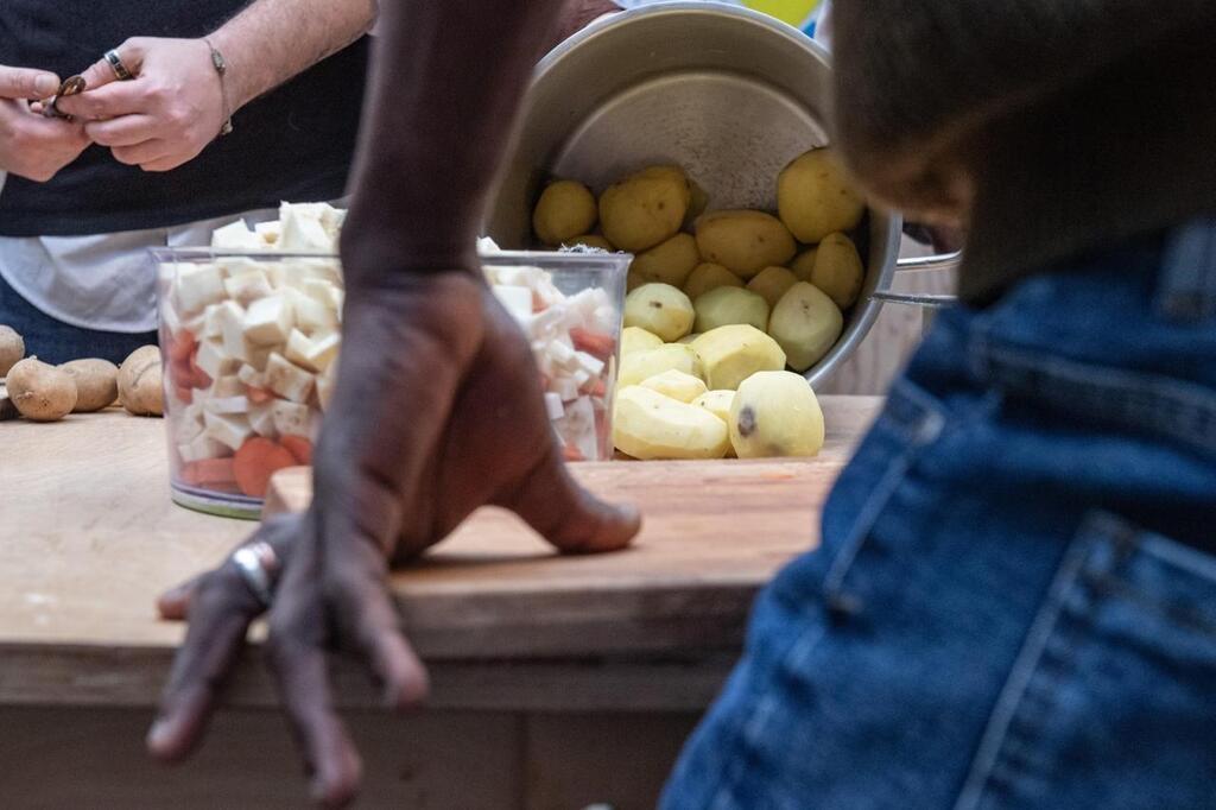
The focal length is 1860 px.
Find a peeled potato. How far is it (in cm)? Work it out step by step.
Pixel: (665, 426)
Opposite edges: (615, 415), (729, 443)
Apparent size = sqrt((729 - 615)^2 + (443 - 415)^2) = 117 px
Real size: about 7.4 cm
Depth = focal length * real size / apparent size = 1860 * 7.4 / 117 = 117.6 cm
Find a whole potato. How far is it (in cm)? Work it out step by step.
Pixel: (745, 241)
Opposite edges: (697, 234), (797, 250)
Apparent size = sqrt((797 - 697)^2 + (250 - 234)^2) = 101 px
Real size: about 7.9 cm
Depth = focal length * real size / apparent size = 1860 * 7.9 / 101 = 145.5 cm
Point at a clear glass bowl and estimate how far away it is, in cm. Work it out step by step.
Pixel: (295, 350)
Opposite edges: (166, 380), (619, 324)
Apparent size = sqrt((619 - 166)^2 + (380 - 324)^2) = 456 px
Real size: about 24.6 cm
Depth = focal length * real size / apparent size = 1860 * 24.6 / 456 = 100.3 cm
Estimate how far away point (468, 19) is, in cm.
76.3
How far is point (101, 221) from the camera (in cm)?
170.1
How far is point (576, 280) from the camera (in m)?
1.07
